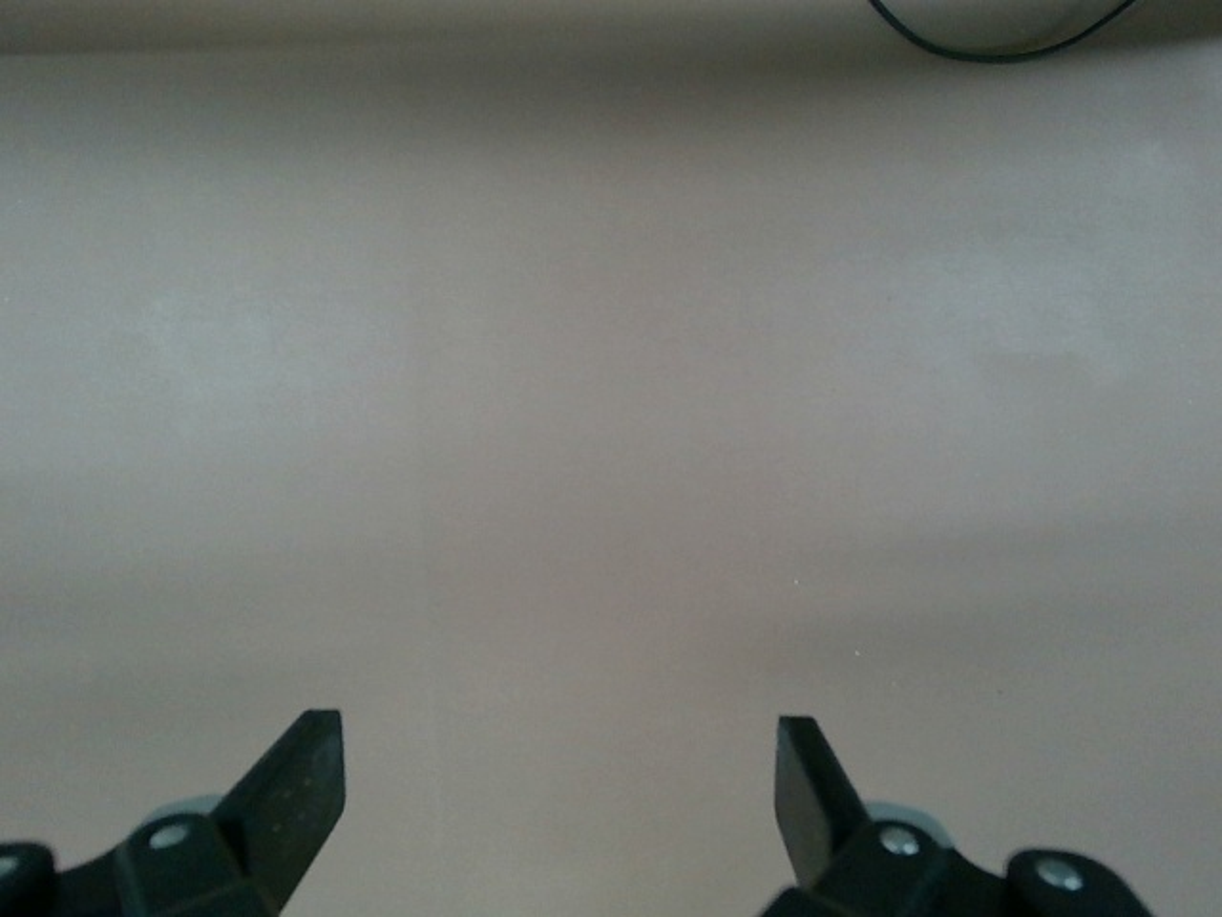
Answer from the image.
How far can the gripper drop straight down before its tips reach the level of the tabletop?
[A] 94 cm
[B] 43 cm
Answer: [B] 43 cm
